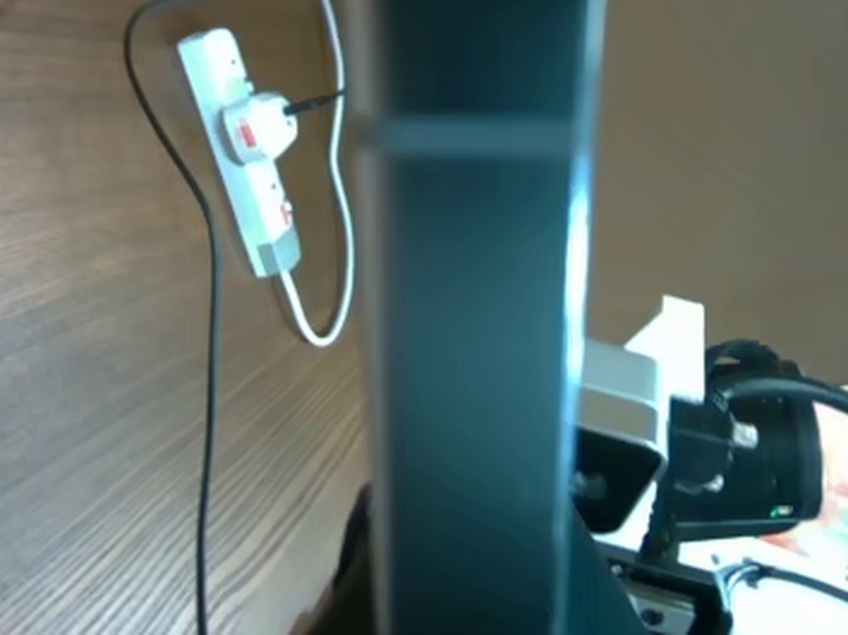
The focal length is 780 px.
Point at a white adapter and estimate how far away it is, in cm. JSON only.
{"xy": [247, 128], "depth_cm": 60.1}
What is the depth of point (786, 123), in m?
0.934
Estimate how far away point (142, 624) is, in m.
0.459
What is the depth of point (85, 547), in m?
0.428
